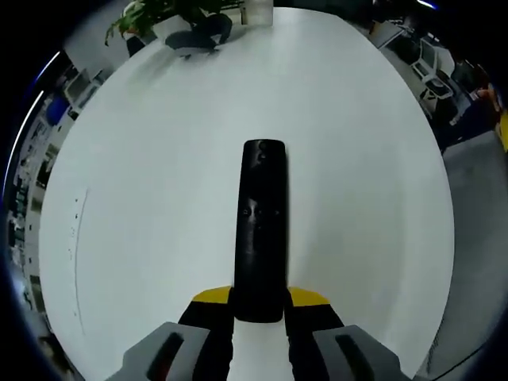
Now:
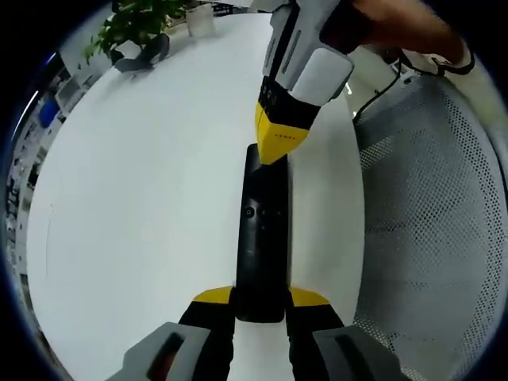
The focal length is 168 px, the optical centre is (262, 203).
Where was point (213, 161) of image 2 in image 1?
[384, 187]
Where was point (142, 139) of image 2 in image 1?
hidden
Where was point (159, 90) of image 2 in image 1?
[259, 77]
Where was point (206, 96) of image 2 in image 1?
[339, 104]
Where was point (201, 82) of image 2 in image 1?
[318, 83]
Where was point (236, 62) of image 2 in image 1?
[337, 67]
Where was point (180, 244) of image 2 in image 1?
[372, 271]
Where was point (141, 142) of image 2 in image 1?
hidden
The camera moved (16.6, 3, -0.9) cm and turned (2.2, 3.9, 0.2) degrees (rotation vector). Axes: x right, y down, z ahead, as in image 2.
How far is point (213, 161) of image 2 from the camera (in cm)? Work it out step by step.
Same point in image 1: (384, 187)
Lens distortion: too large to triangulate
Depth by eye ≈ 15.9 cm
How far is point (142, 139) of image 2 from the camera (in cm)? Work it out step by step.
Same point in image 1: hidden, so can't triangulate
Depth by eye ≈ 17.2 cm
